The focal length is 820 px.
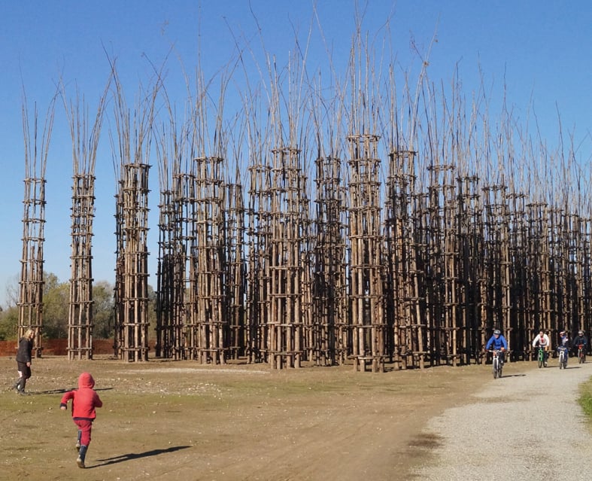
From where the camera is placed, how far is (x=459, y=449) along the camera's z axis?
10.9m

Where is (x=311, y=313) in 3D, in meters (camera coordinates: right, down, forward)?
(0.61, 2.82, 31.50)

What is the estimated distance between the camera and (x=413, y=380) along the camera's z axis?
79.4 ft

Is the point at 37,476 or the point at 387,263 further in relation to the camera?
the point at 387,263

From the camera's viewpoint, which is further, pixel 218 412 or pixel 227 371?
pixel 227 371

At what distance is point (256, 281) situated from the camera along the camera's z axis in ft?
107

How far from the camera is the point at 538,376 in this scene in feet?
83.5

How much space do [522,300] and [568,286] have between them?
281 inches

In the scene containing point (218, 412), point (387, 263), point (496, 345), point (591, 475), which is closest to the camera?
point (591, 475)

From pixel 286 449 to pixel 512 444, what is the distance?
10.2 ft

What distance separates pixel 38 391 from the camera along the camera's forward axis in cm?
1980

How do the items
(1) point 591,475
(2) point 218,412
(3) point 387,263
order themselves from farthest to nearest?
(3) point 387,263, (2) point 218,412, (1) point 591,475

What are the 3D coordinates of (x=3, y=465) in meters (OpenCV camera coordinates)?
(-3.59, 2.76, 10.01)

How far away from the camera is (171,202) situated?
117 feet

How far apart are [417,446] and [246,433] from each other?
2997 mm

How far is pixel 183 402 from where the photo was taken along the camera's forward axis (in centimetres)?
1738

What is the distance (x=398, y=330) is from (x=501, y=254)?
899 cm

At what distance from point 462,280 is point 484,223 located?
231 inches

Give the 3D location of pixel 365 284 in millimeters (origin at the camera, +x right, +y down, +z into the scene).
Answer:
(2340, 1475, 27578)

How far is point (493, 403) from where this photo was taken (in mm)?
17047

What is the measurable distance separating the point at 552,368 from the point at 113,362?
16670mm

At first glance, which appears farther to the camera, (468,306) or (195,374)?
(468,306)

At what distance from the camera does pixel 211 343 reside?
3023 cm
